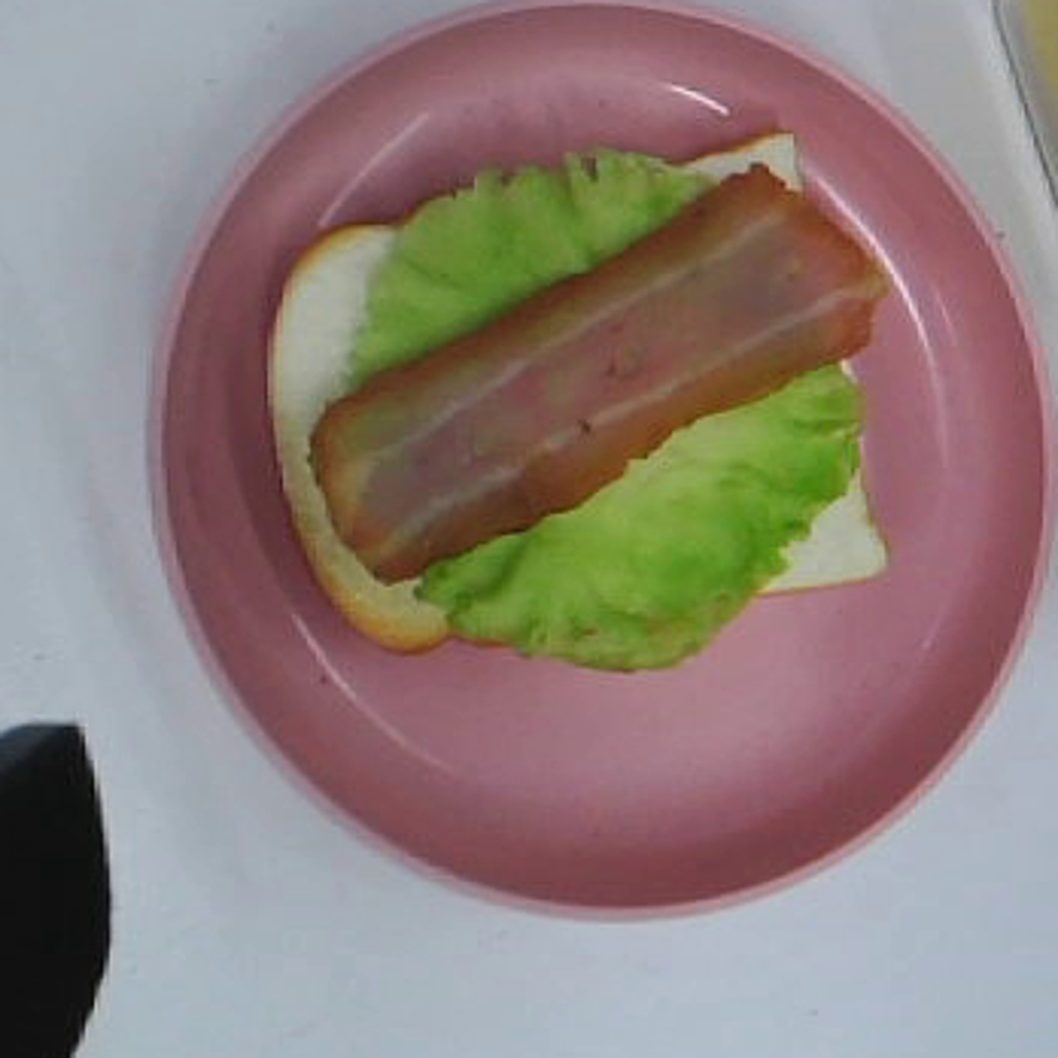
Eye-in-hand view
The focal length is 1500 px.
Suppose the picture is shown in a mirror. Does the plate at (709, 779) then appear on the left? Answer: yes
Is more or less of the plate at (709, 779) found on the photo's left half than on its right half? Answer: less
